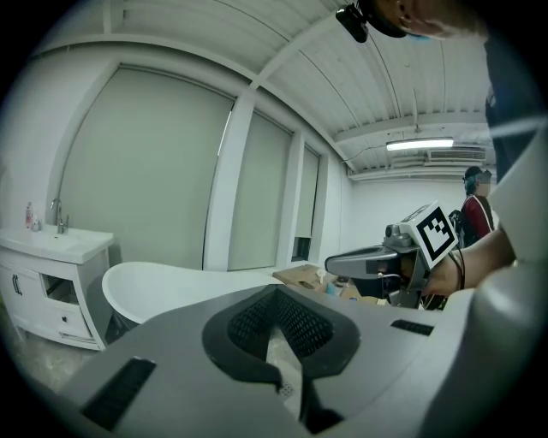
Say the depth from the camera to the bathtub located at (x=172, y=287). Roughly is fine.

approx. 77 cm

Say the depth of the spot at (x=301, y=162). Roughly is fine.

approx. 178 cm

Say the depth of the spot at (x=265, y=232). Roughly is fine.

approx. 168 cm

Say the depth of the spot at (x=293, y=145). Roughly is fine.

approx. 182 cm

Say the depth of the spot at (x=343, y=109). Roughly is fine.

approx. 143 cm

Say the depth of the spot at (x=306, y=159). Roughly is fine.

approx. 213 cm

